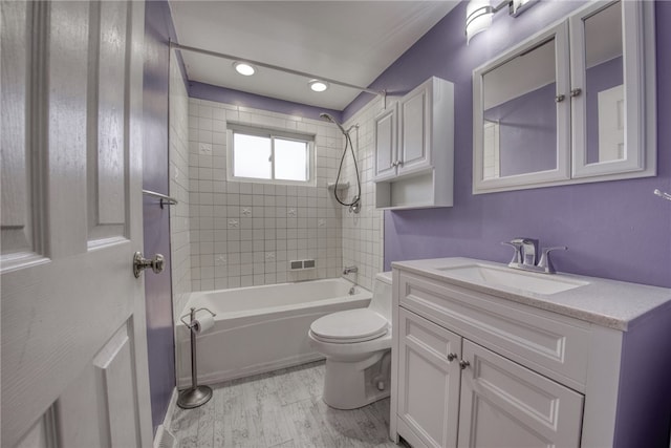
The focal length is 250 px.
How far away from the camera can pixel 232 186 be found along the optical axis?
253 centimetres

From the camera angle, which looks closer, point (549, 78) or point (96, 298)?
point (96, 298)

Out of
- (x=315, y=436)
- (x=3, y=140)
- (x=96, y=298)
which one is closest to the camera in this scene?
(x=3, y=140)

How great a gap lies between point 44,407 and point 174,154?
1.80m

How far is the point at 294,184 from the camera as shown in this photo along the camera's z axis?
284 cm

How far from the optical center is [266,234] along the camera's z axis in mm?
2666

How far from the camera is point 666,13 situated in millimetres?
800

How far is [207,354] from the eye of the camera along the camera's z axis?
5.79ft

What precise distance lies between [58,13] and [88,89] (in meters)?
0.11

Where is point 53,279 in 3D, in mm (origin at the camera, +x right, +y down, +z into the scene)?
(-387, 76, 345)

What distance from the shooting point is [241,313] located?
191 cm

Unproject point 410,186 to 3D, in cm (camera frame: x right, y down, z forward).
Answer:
(56, -28, 188)

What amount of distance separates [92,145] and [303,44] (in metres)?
1.87

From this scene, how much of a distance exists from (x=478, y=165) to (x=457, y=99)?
453 millimetres

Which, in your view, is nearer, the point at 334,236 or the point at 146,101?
the point at 146,101

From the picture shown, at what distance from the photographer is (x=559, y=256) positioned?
107 centimetres

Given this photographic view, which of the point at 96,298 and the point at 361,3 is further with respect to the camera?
the point at 361,3

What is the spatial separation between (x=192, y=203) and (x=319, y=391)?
194cm

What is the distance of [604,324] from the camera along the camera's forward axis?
0.58 metres

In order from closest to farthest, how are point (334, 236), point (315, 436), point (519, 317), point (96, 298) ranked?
point (96, 298), point (519, 317), point (315, 436), point (334, 236)

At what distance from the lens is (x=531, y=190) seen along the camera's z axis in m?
1.15

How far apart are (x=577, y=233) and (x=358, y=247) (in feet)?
5.95

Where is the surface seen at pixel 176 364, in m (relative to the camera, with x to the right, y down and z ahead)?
(-1.08, 0.95, 1.70)
